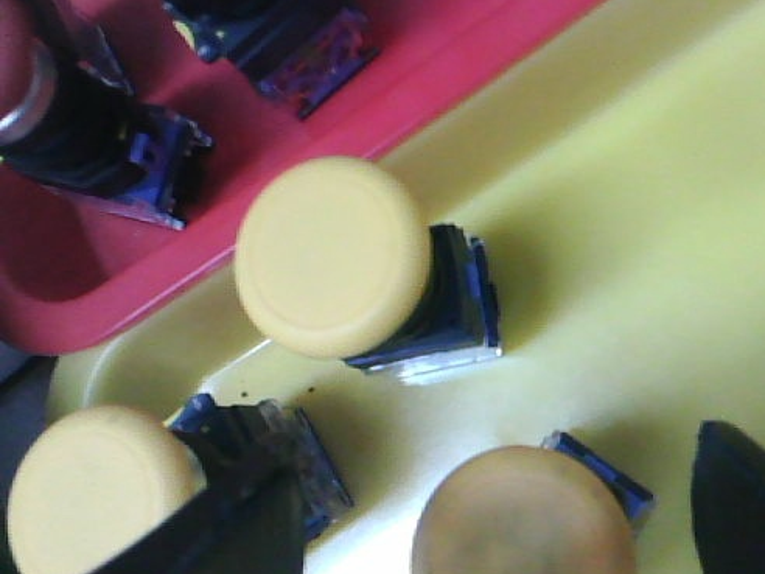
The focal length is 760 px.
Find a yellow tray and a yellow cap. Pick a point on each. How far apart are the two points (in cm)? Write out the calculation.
Yellow tray: at (726, 193), depth ≈ 20.5 cm
Yellow cap: at (333, 249), depth ≈ 14.1 cm
Offset across the image ≈ 9.3 cm
Depth offset = 20.5 − 14.1 = 6.4 cm
Total distance = √(offset across the image² + depth offset²) = √(9.3² + 6.4²) = 11.3 cm
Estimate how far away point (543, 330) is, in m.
0.208
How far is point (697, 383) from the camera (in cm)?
19.7
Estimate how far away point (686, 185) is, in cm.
20.8
